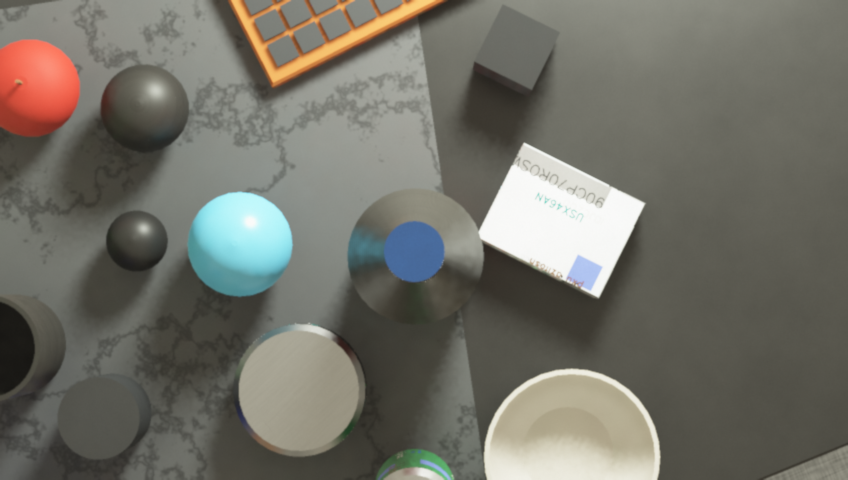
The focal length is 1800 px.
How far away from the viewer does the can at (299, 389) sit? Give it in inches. 45.3
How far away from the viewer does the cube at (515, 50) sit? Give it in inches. 45.4
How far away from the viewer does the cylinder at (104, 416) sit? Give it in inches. 44.7
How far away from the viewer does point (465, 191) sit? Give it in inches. 47.0
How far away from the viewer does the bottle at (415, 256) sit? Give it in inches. 35.0
